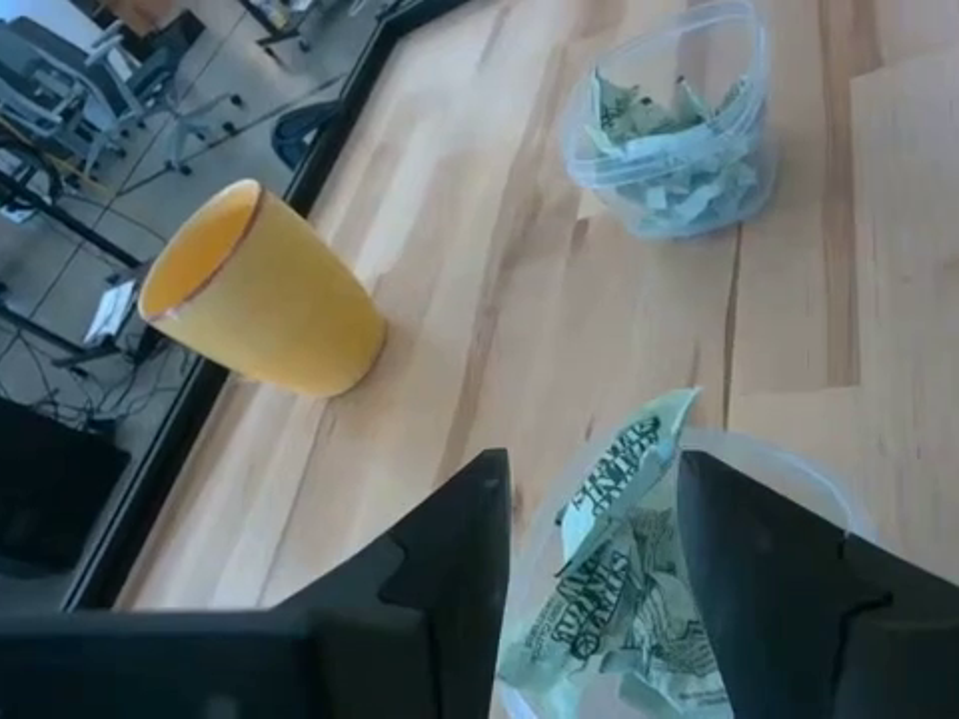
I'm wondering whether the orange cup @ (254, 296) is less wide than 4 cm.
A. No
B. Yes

A

